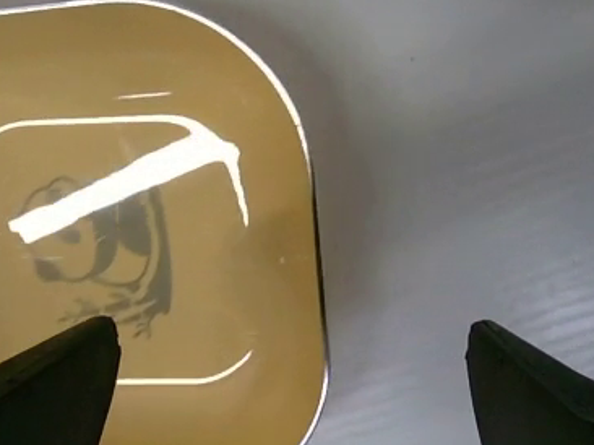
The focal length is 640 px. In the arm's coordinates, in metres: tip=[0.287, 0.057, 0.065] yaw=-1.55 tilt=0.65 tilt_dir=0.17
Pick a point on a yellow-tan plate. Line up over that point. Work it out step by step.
Yellow-tan plate: at (20, 174)
Where the gripper would land: (315, 277)
Gap right in the picture ~ -0.092 m
Gap up in the picture ~ 0.031 m
Picture right, in the arm's axes = (cos(yaw), sin(yaw)) = (cos(-1.55), sin(-1.55)) = (0.021, -1.000)
Picture up, in the arm's axes = (-sin(yaw), cos(yaw)) = (1.000, 0.021)
Move = gap right * picture right + gap up * picture up = -0.092 * (0.021, -1.000) + 0.031 * (1.000, 0.021) = (0.029, 0.093) m
Target = tip + move = (0.287, 0.057) + (0.029, 0.093) = (0.316, 0.150) m
Distance to move = sqrt(0.029**2 + 0.093**2) = 0.097 m
Lined up already (within 0.02 m)? 0.097 >= 0.02, so no
